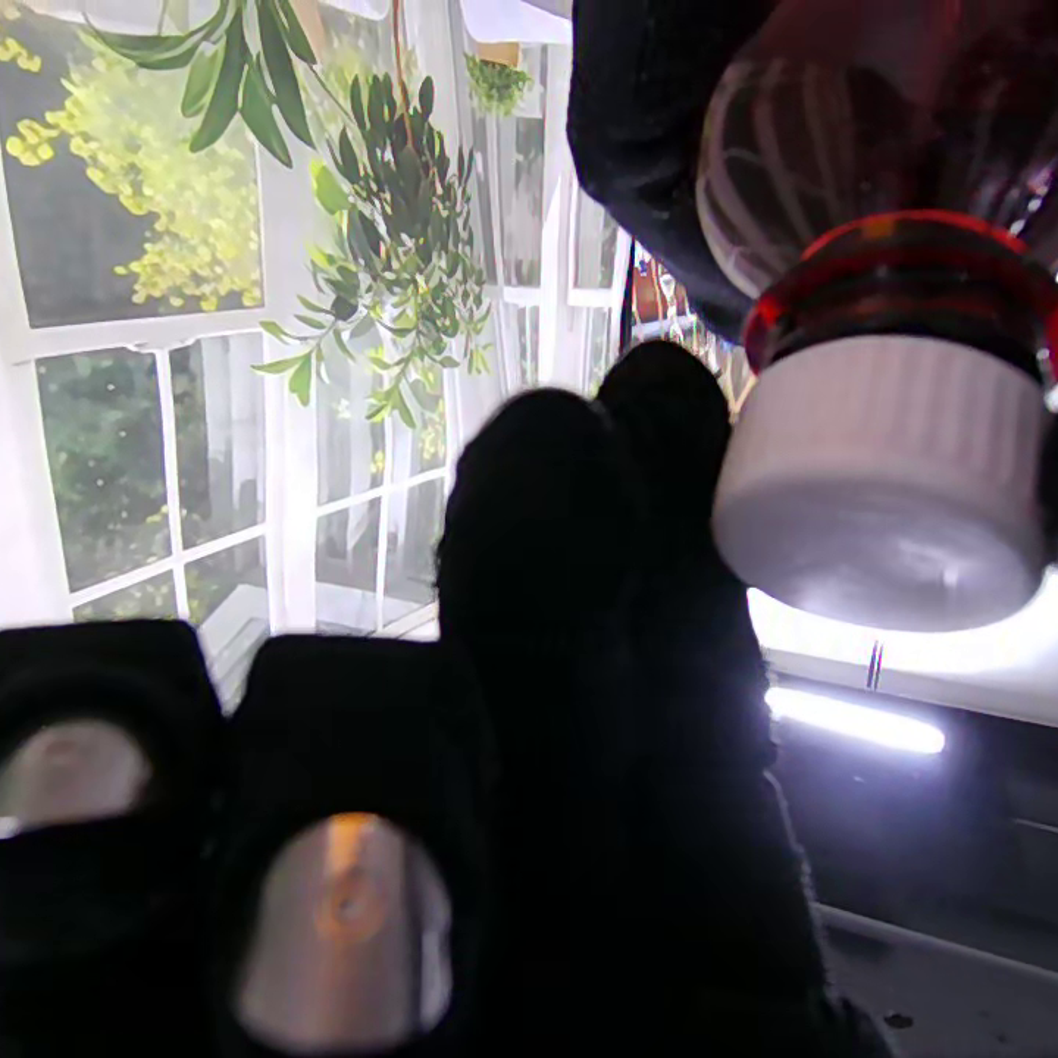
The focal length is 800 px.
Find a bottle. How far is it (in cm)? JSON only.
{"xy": [948, 137], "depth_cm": 10.4}
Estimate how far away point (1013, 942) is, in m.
2.03
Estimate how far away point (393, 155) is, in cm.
74.5
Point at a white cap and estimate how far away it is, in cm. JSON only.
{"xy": [876, 490], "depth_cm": 9.0}
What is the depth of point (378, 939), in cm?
6.8
